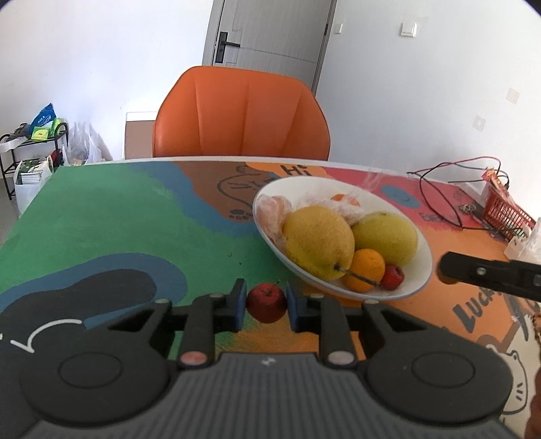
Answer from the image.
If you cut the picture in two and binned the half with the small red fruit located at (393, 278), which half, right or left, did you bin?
right
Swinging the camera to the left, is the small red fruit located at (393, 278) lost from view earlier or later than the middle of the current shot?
earlier
